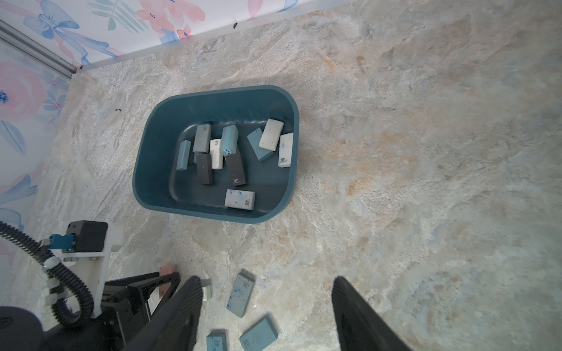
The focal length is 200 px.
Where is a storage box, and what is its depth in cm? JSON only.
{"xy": [152, 182], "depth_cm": 31.4}
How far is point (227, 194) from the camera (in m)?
0.29
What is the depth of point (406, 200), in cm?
23.3
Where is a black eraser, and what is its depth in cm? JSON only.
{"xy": [235, 168], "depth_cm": 29.1}
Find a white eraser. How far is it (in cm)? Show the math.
Position in the image: (240, 200)
Edge pixels: (225, 197), (254, 201)
Size in pixels = sqrt((254 - 225)**2 + (201 - 197)**2) = 29 px
True size ~ 4.4 cm
Distance = focal length * true size / size in pixels = 200 * 4.4 / 29 = 30.3 cm
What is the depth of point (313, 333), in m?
0.23
